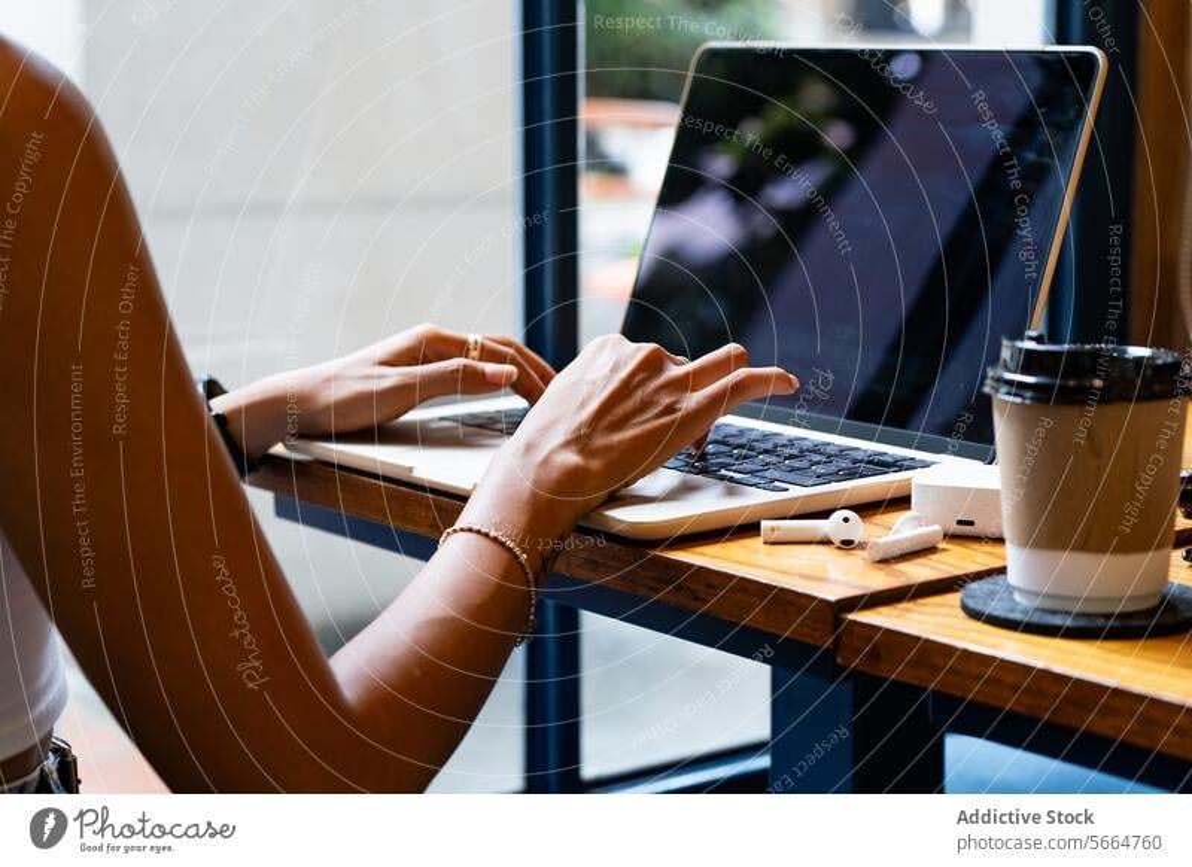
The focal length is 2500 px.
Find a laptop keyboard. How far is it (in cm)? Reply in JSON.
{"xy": [748, 456], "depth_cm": 122.0}
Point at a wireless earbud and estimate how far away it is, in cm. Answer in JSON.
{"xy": [817, 531], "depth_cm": 108.2}
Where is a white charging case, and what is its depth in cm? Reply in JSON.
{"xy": [960, 498], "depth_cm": 108.4}
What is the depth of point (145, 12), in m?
1.647
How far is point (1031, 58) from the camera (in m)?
1.254
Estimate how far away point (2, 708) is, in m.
0.966
